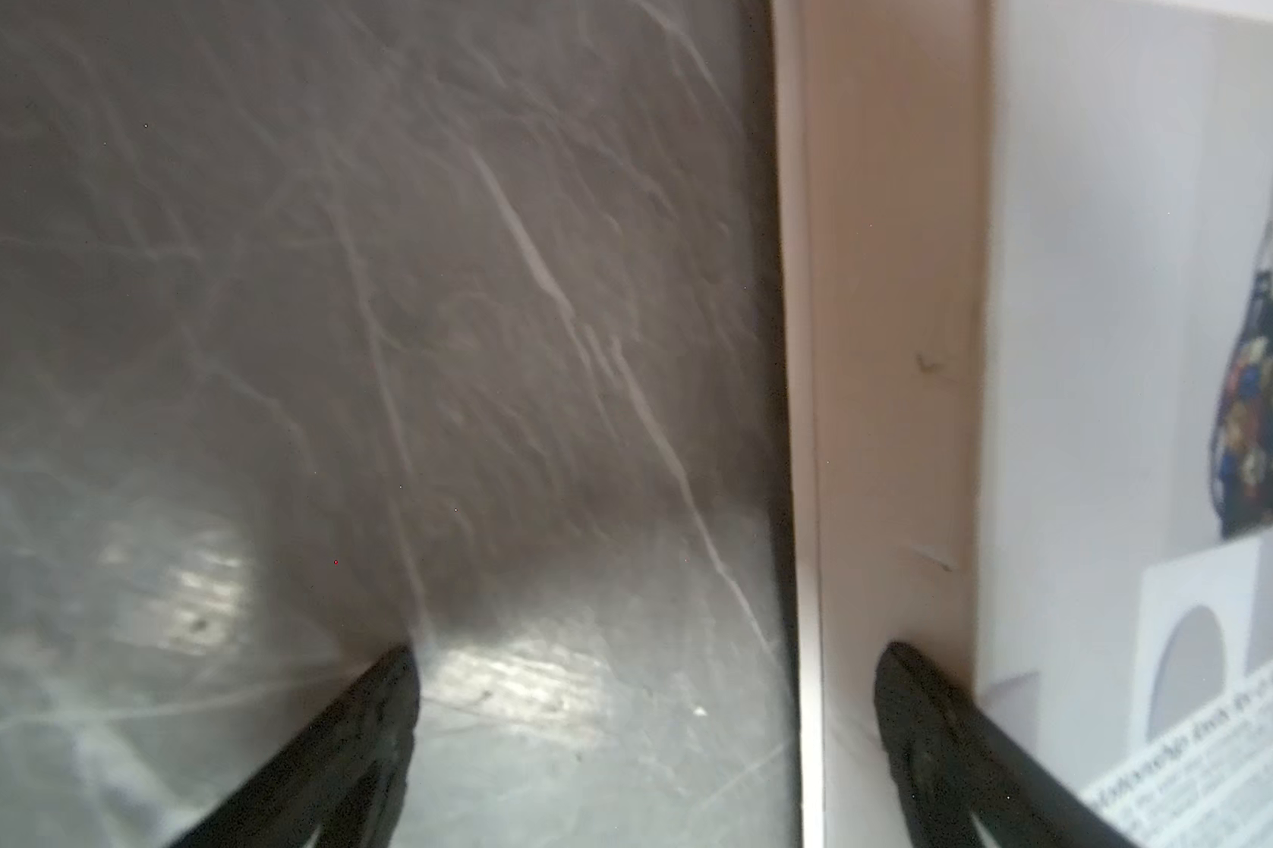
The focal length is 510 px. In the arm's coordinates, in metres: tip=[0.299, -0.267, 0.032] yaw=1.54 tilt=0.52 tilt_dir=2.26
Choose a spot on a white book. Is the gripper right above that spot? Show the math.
White book: pixel (1044, 539)
Going straight down, the gripper lands at: (608, 621)
Gap right in the picture ≈ 0.060 m
Gap up in the picture ≈ 0.027 m
Picture right, in the arm's axes = (cos(yaw), sin(yaw)) = (cos(1.54), sin(1.54)) = (0.031, 1.000)
Picture up, in the arm's axes = (-sin(yaw), cos(yaw)) = (-1.000, 0.031)
Move = gap right · picture right + gap up · picture up = 0.060 · (0.031, 1.000) + 0.027 · (-1.000, 0.031) = (-0.025, 0.061) m
Goal = tip + move = (0.299, -0.267) + (-0.025, 0.061) = (0.274, -0.206) m
Distance to move = √((-0.025)² + 0.061²) = 0.066 m
Lined up (within 0.02 m)? 0.066 ≥ 0.02, so no
